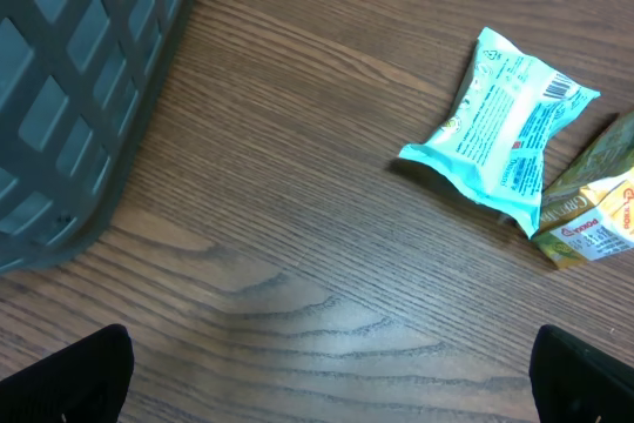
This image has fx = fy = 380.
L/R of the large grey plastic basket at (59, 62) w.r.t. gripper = Left.
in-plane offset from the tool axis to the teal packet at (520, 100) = Right by 0.120 m, up by 0.032 m.
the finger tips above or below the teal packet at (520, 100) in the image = Below.
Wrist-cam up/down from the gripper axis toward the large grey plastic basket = Up.
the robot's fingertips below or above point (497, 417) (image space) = Above.
